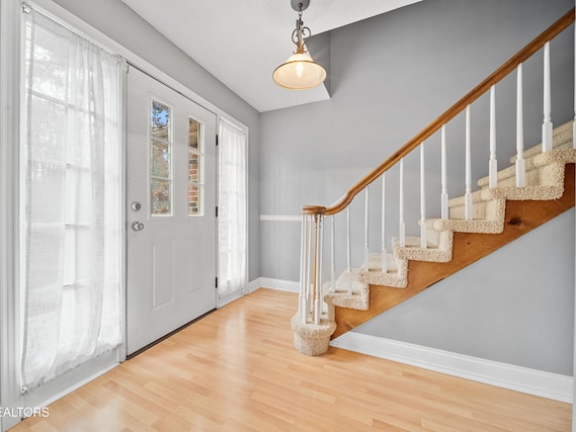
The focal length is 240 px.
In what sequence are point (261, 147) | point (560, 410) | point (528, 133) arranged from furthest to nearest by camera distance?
point (261, 147) > point (528, 133) > point (560, 410)

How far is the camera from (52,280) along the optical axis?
127 cm

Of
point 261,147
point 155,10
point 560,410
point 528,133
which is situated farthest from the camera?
point 261,147

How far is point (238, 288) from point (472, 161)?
2.91m

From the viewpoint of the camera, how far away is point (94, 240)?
1.48m

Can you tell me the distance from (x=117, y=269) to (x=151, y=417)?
908mm

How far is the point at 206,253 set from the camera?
96.8 inches

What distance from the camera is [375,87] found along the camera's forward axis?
9.26 feet

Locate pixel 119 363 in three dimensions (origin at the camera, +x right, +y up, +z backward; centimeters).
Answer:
(-119, -104, -165)

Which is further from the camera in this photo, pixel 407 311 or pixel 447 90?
pixel 447 90

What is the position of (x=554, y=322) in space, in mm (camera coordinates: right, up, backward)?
(1586, -635, -1477)

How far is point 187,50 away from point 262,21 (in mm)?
776

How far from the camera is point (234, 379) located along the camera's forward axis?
60.6 inches

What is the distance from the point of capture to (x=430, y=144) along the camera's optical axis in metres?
2.57

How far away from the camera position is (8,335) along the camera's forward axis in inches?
44.0

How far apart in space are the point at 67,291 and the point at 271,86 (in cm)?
262

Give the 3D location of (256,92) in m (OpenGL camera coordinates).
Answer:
(-0.39, 1.49, -2.89)

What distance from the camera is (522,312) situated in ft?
5.03

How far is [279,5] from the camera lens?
1690 millimetres

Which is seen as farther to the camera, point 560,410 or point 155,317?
point 155,317

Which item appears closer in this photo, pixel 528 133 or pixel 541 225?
pixel 541 225

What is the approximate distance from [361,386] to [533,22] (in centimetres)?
350

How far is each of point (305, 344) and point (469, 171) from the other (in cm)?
169
